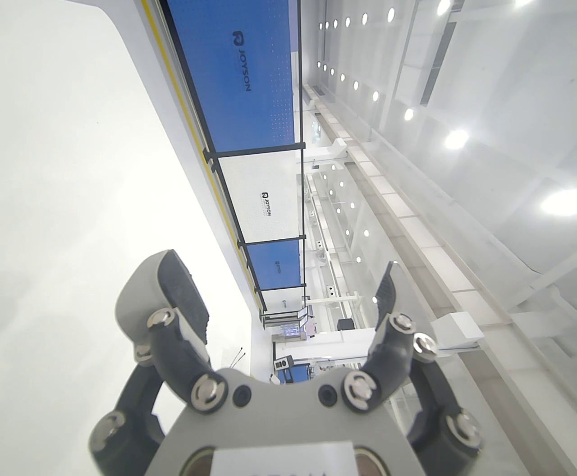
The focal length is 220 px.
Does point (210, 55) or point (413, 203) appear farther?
point (413, 203)

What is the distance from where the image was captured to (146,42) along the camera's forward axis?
126.0 cm

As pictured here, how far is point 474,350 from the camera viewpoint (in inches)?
120.46

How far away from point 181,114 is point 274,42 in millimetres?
939

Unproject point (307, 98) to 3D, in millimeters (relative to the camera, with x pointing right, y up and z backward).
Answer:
(748, 5272, -6930)

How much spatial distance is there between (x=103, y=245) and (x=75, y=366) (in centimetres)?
12.4

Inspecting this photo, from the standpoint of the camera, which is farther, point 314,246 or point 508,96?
point 314,246

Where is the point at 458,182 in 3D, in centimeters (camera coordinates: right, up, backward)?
(265.4, 107.9, -308.9)

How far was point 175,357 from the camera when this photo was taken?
70mm

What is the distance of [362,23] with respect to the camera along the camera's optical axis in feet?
14.554

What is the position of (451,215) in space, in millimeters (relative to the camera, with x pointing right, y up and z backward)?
(2742, 610, -3332)

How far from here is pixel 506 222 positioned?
2.559m

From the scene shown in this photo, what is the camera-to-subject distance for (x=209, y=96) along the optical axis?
1828 mm

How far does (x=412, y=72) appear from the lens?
11.484ft

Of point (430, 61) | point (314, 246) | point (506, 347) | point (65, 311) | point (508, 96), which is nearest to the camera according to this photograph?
point (65, 311)

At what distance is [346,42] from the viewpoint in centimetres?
517.8

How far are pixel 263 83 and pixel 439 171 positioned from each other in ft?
10.514

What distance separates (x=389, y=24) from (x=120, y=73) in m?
5.754

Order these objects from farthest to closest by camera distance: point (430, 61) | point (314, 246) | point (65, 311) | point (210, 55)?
point (314, 246)
point (430, 61)
point (210, 55)
point (65, 311)

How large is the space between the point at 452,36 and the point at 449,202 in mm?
2337

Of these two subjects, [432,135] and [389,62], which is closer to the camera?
[432,135]

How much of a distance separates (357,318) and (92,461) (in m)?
5.573

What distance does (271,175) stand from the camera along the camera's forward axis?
2160 millimetres
